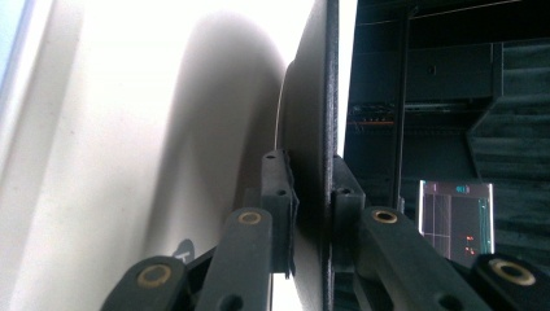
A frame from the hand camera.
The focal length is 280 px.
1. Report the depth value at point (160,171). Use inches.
4.8 in
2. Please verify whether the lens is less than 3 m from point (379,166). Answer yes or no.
yes
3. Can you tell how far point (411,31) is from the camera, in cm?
134.9 cm
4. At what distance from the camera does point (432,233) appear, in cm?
152.5 cm
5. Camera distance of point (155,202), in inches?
4.8 in
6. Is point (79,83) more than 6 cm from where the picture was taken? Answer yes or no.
yes
